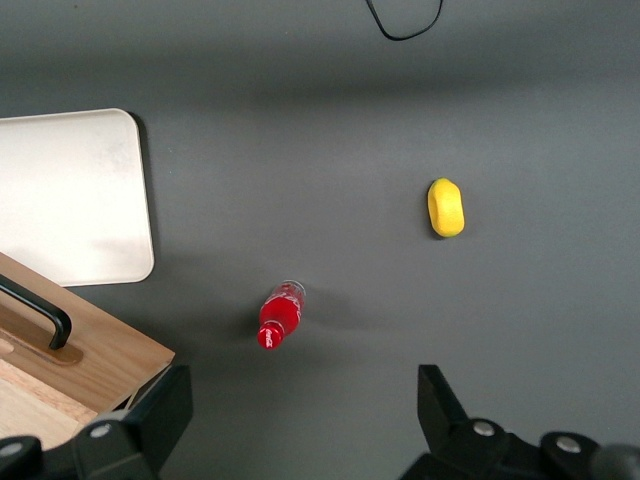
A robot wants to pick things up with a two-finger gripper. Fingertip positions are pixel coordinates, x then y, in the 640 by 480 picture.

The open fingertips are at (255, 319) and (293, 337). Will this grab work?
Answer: Yes

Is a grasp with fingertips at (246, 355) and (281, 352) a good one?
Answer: No

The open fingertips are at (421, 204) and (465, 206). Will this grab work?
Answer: Yes

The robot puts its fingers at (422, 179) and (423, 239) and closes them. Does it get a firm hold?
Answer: No

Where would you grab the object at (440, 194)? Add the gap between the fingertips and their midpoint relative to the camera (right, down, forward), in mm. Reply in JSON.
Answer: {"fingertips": [[423, 215], [463, 202]], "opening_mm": 62, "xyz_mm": [176, -46, 571]}

